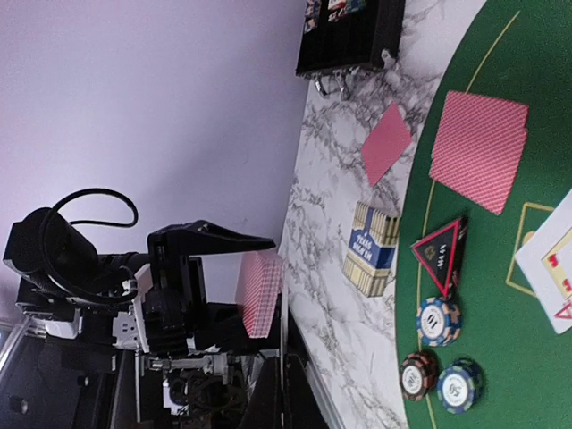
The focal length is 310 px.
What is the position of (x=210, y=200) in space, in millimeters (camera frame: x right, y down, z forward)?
(-152, -26, 676)

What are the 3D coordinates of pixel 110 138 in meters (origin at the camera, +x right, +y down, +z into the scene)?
(-0.352, -0.153, 0.568)

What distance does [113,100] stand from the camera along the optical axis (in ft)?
1.764

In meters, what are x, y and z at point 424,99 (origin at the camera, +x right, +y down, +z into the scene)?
(0.142, -0.110, 0.265)

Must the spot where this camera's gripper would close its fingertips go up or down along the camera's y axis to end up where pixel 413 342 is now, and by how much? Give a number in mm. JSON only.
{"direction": "down", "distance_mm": 70}

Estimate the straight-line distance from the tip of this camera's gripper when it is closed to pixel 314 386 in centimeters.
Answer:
43.8

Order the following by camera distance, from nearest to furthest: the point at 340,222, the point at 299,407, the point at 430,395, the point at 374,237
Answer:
the point at 299,407 < the point at 430,395 < the point at 374,237 < the point at 340,222

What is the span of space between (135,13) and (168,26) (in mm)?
78

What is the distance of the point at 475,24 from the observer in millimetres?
189

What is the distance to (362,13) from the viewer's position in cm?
34.6

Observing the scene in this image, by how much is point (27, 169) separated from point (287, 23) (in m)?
0.662

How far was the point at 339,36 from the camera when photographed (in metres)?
0.420

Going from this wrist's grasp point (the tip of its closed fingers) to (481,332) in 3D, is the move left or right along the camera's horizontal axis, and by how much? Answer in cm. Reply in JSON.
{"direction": "right", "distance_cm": 14.8}

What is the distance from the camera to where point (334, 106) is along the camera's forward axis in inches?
18.49

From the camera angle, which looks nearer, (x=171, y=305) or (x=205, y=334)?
(x=171, y=305)

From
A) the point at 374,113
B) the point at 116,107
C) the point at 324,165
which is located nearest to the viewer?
the point at 374,113

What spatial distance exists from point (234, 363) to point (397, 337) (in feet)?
4.027

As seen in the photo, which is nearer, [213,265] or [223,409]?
[213,265]

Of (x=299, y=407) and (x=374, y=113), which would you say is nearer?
(x=299, y=407)

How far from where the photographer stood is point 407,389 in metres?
0.227

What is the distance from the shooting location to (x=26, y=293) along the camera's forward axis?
230mm

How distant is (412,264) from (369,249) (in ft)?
0.180

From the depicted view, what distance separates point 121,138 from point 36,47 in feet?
0.972

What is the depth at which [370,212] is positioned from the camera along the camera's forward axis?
319 mm

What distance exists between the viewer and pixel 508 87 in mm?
167

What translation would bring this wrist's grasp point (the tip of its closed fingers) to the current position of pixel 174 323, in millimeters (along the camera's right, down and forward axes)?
(-60, 12, 67)

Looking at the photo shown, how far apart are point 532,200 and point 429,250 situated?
0.100 m
